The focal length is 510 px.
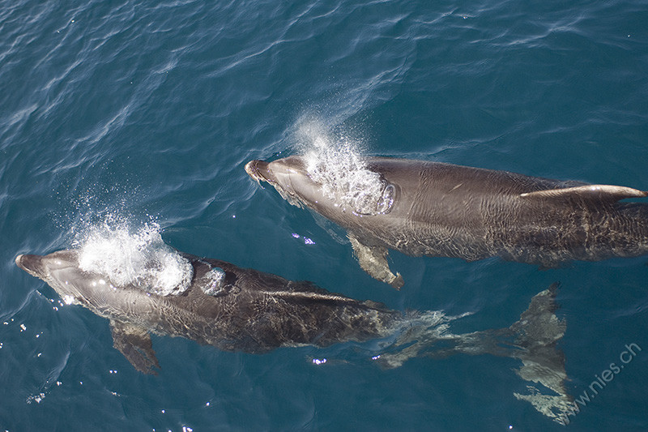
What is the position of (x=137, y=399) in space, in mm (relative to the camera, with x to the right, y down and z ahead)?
(-3614, 3543, 9891)

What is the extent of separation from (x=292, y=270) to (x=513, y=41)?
28.5 ft

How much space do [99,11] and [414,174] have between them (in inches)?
669

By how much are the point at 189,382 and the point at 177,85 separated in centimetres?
967

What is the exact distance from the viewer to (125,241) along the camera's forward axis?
1113cm

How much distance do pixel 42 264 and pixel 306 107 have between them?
24.6 ft

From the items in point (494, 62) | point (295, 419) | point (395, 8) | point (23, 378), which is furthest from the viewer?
point (395, 8)

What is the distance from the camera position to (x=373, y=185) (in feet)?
33.0

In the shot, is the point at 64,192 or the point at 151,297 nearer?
the point at 151,297

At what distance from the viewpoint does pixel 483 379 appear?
849cm

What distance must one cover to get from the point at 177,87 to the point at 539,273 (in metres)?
11.8

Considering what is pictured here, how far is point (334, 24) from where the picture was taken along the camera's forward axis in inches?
617

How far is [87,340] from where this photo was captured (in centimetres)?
1093

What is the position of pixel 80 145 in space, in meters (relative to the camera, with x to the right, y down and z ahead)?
(-7.29, -2.11, 15.30)

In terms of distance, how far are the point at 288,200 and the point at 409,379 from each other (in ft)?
15.9

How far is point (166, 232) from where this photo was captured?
12.0 meters

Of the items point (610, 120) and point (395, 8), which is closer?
point (610, 120)

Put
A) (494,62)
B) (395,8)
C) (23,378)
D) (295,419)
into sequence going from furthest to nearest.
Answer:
(395,8), (494,62), (23,378), (295,419)

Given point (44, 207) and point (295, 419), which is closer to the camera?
point (295, 419)

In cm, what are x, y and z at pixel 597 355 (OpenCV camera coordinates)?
(440, 224, 822)

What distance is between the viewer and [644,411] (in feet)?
24.5

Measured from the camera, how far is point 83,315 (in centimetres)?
1118

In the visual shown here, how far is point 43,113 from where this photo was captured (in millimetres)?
16969
